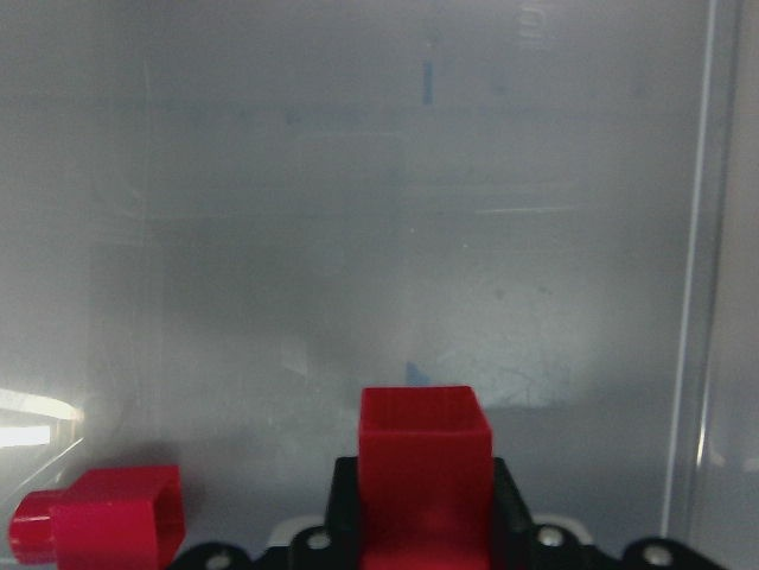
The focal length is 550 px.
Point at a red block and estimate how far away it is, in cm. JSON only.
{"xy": [425, 438], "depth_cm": 13.3}
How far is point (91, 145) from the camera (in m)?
0.216
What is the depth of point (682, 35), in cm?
22.4
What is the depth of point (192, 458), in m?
0.229
